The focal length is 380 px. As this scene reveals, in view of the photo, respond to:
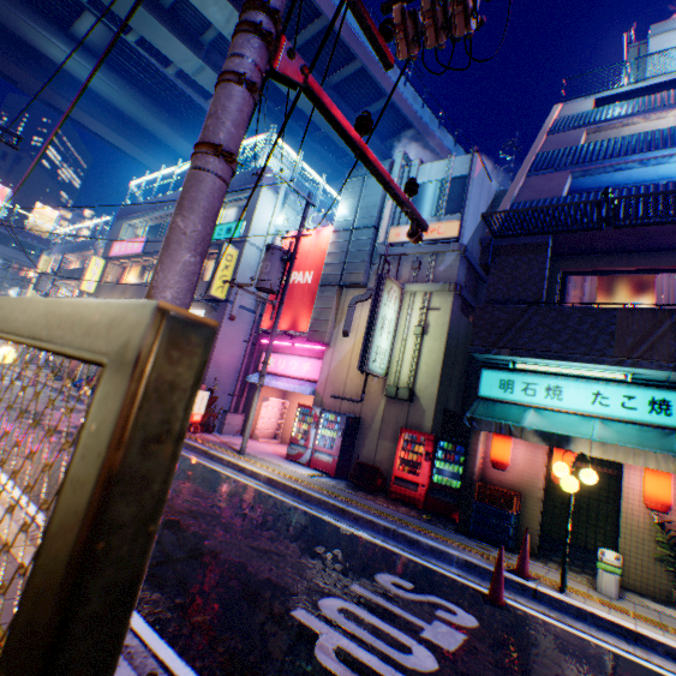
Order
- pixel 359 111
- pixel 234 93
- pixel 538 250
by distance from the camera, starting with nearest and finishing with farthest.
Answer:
pixel 234 93
pixel 538 250
pixel 359 111

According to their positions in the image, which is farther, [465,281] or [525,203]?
[465,281]

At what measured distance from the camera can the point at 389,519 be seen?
9092 millimetres

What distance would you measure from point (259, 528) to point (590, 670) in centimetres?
513

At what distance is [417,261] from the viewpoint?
1414 centimetres

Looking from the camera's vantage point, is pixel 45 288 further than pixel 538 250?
Yes

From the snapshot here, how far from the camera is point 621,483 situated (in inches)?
332

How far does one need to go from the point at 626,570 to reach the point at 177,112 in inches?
1732

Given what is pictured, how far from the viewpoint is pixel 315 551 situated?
264 inches

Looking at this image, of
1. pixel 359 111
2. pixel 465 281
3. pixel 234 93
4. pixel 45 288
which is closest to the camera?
pixel 234 93

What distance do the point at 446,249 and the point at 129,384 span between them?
45.7ft

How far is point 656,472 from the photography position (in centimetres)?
763

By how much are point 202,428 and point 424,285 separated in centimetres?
1059

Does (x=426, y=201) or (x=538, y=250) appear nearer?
(x=538, y=250)

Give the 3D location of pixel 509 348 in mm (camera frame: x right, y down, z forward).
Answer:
(3944, 235, 8804)

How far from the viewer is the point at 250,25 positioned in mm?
1997

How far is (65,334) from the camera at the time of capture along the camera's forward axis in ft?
1.53

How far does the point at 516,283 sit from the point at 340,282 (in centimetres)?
790

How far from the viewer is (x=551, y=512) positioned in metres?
11.6

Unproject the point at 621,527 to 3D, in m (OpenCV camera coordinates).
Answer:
(6.02, 4.01, 8.26)

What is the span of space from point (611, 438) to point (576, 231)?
14.9 feet

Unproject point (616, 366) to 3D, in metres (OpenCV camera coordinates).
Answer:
(5.51, 0.56, 7.58)

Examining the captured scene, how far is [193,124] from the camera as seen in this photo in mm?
37471
